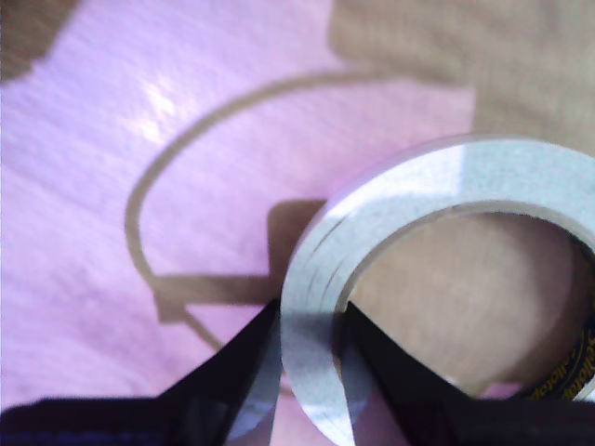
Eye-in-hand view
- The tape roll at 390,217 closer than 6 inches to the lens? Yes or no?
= Yes.
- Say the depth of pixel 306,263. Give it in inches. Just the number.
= 4.6
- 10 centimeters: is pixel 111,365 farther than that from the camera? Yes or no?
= Yes.
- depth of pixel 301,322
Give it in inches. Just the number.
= 4.8
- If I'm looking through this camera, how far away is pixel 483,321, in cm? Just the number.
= 13.7
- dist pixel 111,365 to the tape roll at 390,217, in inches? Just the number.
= 4.3
